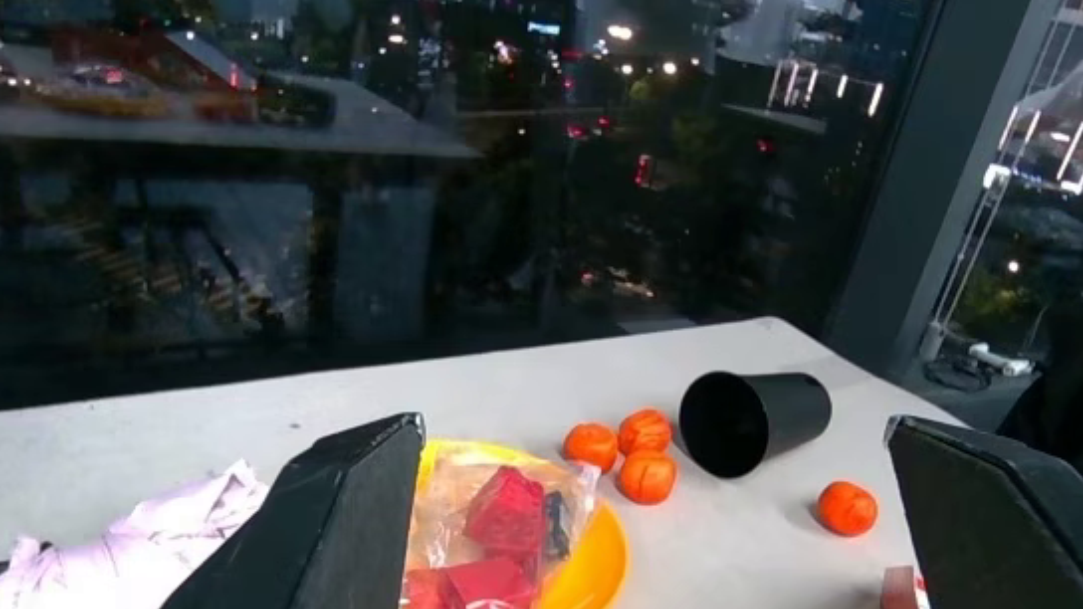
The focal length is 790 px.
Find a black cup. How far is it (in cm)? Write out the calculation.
Location: (741, 420)
Endpoints: (679, 424), (827, 424)
Apparent size = 827 - 679 = 148 px
Real size ~ 12.1 cm
Depth = focal length * real size / apparent size = 790 * 12.1 / 148 = 64.6 cm
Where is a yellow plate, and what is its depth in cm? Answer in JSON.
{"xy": [582, 590], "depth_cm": 45.6}
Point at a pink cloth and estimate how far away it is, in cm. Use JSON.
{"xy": [64, 606], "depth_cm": 33.9}
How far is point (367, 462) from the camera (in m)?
0.08
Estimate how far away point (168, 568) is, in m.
0.37
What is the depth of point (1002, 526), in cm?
7.9
